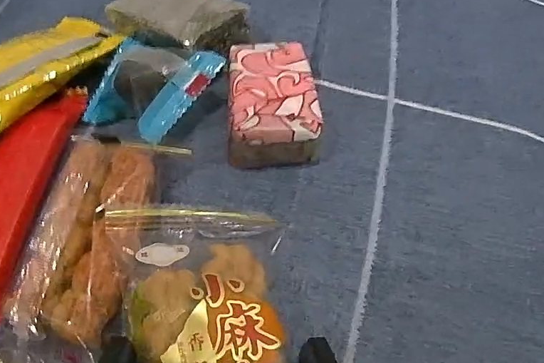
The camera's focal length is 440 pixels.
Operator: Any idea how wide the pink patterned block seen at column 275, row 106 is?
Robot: 32 mm
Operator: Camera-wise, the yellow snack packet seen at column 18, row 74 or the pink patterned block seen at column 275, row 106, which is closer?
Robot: The pink patterned block
